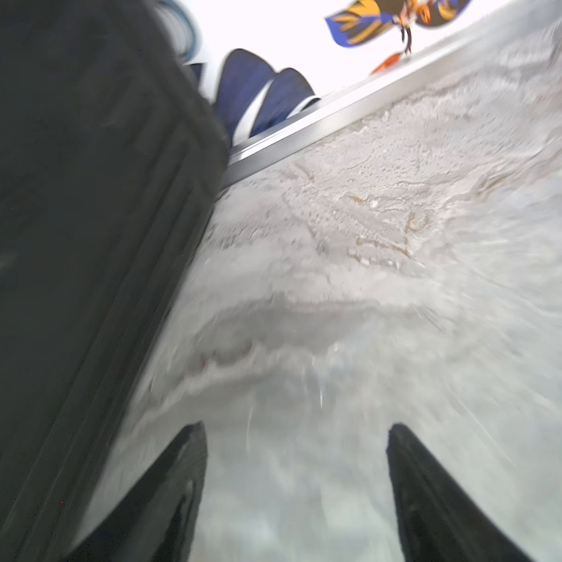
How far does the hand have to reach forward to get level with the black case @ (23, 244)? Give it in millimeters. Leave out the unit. 57
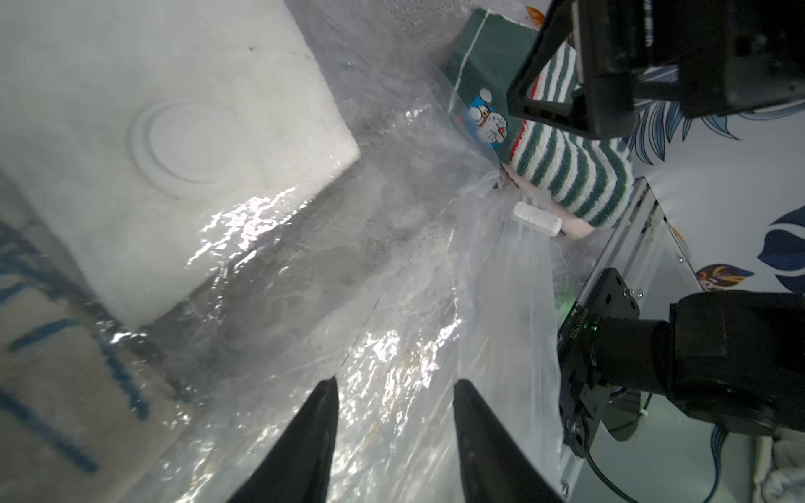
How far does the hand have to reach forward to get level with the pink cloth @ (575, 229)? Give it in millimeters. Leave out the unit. 213
